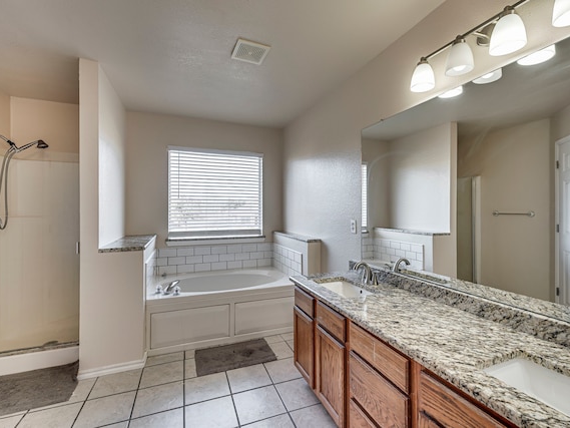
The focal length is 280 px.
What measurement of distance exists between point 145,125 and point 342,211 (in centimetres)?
268

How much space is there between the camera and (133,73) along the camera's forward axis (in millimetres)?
2562

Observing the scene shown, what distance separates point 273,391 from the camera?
82.1 inches

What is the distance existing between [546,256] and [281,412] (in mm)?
1763

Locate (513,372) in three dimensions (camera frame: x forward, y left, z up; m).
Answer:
(0.95, -0.80, -0.55)

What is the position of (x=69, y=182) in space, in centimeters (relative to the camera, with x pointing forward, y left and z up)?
(312, 229, 33)

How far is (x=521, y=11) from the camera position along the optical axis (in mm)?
1229

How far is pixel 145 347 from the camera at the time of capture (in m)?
2.64

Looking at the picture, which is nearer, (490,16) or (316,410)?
(490,16)

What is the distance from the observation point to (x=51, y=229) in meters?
3.10

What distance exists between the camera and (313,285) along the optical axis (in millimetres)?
1943

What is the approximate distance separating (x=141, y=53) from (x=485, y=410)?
2.86 m

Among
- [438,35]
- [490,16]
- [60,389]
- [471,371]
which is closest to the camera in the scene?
[471,371]

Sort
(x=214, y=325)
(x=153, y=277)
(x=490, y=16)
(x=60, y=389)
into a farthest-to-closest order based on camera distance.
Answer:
(x=153, y=277) > (x=214, y=325) > (x=60, y=389) > (x=490, y=16)

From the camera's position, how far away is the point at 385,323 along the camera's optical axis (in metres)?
1.27

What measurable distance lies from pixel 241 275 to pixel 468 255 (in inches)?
112

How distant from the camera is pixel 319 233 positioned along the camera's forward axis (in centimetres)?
312

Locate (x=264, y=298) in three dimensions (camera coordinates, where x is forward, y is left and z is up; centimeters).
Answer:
(301, 21, -90)

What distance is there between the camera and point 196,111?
11.5 ft

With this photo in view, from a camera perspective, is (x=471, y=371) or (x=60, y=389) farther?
(x=60, y=389)

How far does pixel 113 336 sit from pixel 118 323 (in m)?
0.11

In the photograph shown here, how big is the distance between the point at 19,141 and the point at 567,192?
4.38m

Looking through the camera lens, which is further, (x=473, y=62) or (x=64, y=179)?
(x=64, y=179)
